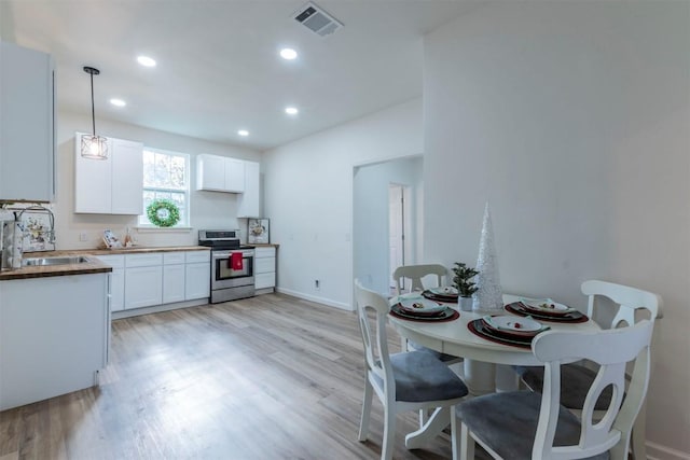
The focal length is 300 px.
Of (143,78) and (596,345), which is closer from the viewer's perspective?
(596,345)

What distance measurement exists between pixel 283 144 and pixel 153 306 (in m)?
3.40

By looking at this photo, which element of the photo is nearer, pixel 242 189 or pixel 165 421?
pixel 165 421

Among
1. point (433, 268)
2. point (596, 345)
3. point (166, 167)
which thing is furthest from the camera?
point (166, 167)

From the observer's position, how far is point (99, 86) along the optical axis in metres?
3.34

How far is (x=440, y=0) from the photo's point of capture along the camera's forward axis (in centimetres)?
213

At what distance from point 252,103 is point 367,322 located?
335 centimetres

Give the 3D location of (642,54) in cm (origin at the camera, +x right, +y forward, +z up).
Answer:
(159, 162, 94)

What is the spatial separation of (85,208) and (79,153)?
72cm

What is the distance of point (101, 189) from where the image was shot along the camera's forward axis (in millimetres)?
4160

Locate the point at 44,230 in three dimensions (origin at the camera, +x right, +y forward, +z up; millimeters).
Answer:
(-3890, 3922, 0)

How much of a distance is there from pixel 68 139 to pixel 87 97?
91 cm

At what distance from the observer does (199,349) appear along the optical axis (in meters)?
3.04

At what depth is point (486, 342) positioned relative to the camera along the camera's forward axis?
1.22 m

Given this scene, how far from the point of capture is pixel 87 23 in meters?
2.32

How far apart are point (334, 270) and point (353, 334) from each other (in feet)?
4.54

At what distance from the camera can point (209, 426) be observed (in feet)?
6.19

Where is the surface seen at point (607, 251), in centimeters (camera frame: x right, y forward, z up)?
(149, 172, -12)

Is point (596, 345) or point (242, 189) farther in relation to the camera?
point (242, 189)

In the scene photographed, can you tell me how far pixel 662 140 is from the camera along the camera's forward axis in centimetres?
157

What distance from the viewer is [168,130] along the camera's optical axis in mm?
4883

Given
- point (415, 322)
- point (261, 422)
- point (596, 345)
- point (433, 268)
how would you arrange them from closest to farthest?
1. point (596, 345)
2. point (415, 322)
3. point (261, 422)
4. point (433, 268)

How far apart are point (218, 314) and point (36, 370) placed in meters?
2.22
